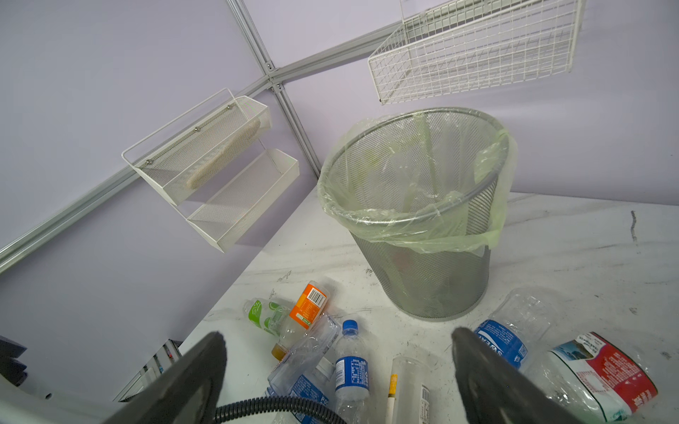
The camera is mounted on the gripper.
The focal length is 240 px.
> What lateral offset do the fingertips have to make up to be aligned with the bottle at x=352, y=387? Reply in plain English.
Lining my fingers up with the bottle at x=352, y=387 takes a sideways move of 0.025 m right.
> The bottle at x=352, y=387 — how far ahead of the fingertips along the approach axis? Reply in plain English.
The bottle at x=352, y=387 lies ahead of the gripper tips, along the gripper axis, by 0.153 m.
